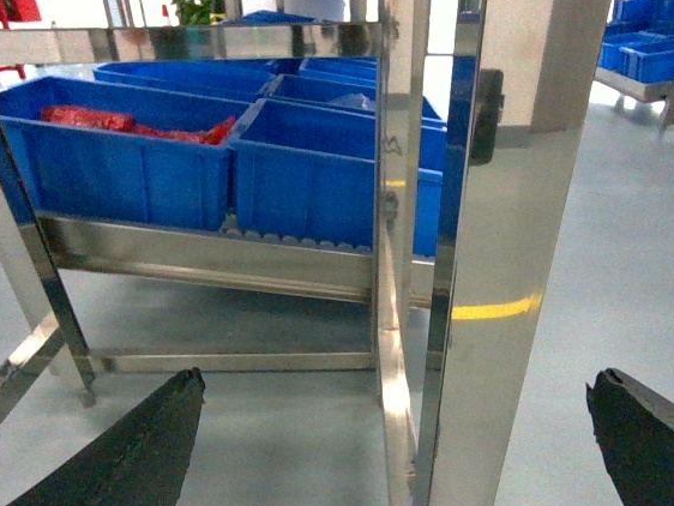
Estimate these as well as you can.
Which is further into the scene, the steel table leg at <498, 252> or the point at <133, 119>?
The point at <133, 119>.
